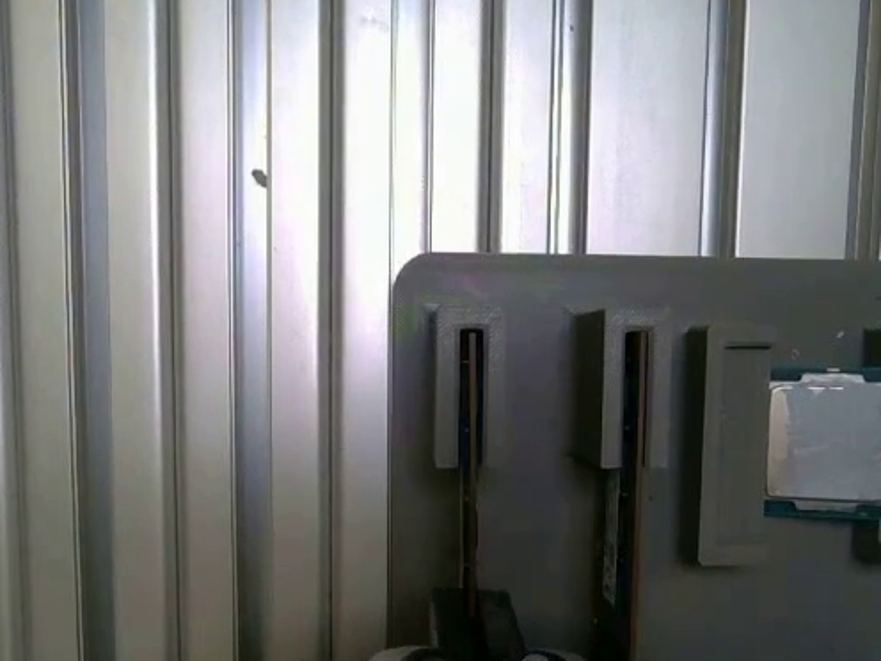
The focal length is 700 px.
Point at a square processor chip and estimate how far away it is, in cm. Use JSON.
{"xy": [841, 425], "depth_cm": 16.7}
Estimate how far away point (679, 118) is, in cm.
17.5
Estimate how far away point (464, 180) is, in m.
0.174
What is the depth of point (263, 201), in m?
0.173
